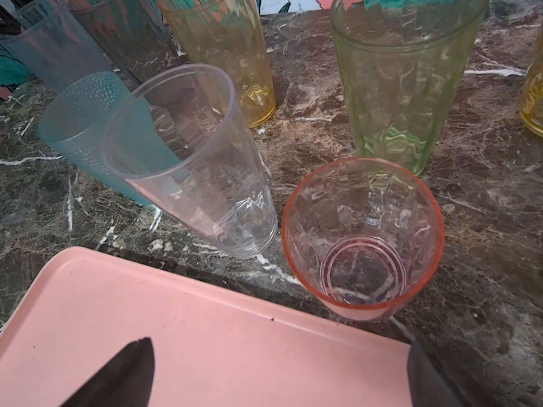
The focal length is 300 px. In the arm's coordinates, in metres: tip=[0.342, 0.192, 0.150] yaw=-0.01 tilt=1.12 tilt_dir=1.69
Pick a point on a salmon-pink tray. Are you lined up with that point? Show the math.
Salmon-pink tray: pixel (265, 372)
Going straight down, the gripper lands at: (328, 392)
Gap right in the image ≈ -0.044 m
Gap up in the image ≈ 0.013 m
Image right, in the arm's axes = (cos(yaw), sin(yaw)) = (cos(-0.01), sin(-0.01)) = (1.000, -0.010)
Image up, in the arm's axes = (-sin(yaw), cos(yaw)) = (0.010, 1.000)
Move = gap right × image right + gap up × image up = -0.044 × (1.000, -0.010) + 0.013 × (0.010, 1.000) = (-0.044, 0.013) m
Goal = tip + move = (0.342, 0.192) + (-0.044, 0.013) = (0.298, 0.205) m
Distance to move = √((-0.044)² + 0.013²) = 0.046 m
Lined up (within 0.02 m)? 0.046 ≥ 0.02, so no
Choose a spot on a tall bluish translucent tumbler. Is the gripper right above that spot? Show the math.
Tall bluish translucent tumbler: pixel (212, 190)
Going straight down, the gripper lands at: (328, 392)
Gap right in the image ≈ -0.043 m
Gap up in the image ≈ 0.087 m
Image right, in the arm's axes = (cos(yaw), sin(yaw)) = (cos(-0.01), sin(-0.01)) = (1.000, -0.010)
Image up, in the arm's axes = (-sin(yaw), cos(yaw)) = (0.010, 1.000)
Move = gap right × image right + gap up × image up = -0.043 × (1.000, -0.010) + 0.087 × (0.010, 1.000) = (-0.042, 0.087) m
Goal = tip + move = (0.342, 0.192) + (-0.042, 0.087) = (0.300, 0.279) m
Distance to move = √((-0.042)² + 0.087²) = 0.097 m
Lined up (within 0.02 m)? 0.097 ≥ 0.02, so no
